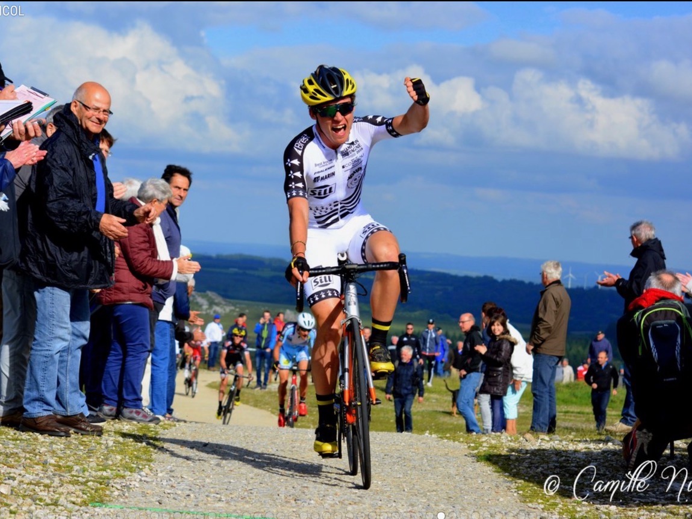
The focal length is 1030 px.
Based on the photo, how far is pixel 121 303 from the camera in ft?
36.1

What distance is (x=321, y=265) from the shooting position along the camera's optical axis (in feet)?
26.6

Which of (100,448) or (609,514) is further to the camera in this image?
(100,448)

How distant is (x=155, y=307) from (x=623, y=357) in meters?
5.87

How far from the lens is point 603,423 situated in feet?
62.0

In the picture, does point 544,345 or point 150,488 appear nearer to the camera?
point 150,488

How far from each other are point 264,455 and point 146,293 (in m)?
2.67

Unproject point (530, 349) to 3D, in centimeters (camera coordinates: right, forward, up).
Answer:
(255, 1423, -124)

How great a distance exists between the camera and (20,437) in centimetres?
840

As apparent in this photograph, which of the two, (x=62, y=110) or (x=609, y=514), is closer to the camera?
(x=609, y=514)

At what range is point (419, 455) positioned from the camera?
990 centimetres

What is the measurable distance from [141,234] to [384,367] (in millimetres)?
4255

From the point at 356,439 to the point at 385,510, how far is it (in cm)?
89

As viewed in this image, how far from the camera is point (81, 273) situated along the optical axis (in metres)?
8.65

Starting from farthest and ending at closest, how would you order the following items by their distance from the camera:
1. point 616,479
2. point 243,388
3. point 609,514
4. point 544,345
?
point 243,388 → point 544,345 → point 616,479 → point 609,514

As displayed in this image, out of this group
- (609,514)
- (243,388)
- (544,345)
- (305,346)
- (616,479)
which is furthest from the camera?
(243,388)

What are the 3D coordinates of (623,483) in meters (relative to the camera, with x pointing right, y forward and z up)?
(2.21, 8.18, -1.78)

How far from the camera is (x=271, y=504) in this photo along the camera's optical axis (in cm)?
684

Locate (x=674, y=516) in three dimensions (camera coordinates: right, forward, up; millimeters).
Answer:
(2174, 6802, -1702)

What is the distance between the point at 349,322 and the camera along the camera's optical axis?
301 inches

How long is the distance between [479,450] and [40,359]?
14.3 feet

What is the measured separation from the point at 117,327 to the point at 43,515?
523cm

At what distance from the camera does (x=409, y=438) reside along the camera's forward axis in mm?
11423
